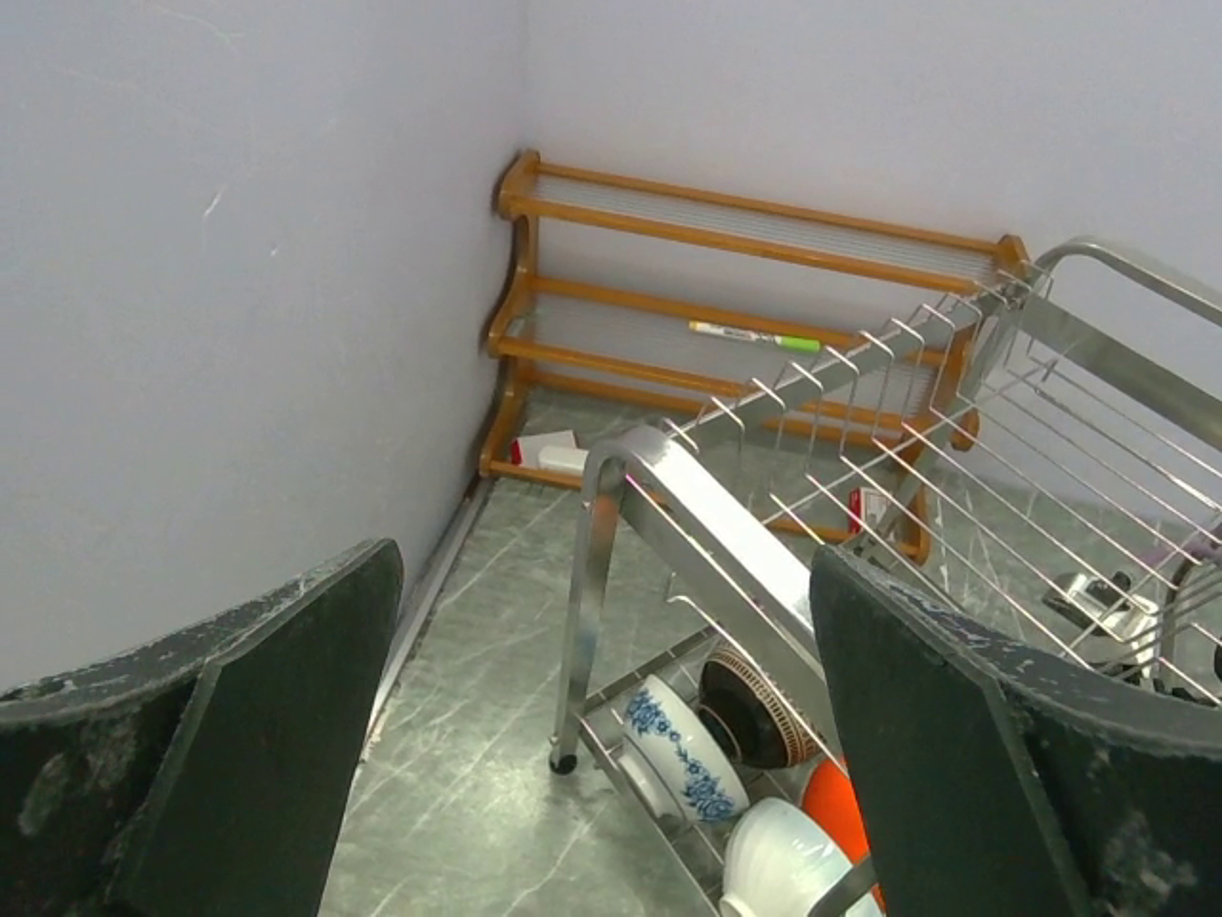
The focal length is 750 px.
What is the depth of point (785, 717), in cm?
53.9
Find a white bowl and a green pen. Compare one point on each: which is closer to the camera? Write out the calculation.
White bowl: at (684, 778), depth ≈ 50.5 cm
Green pen: at (739, 333), depth ≈ 82.9 cm
Depths: 50.5 < 82.9
Closer: white bowl
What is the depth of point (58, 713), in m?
0.06
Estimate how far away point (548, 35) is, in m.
0.69
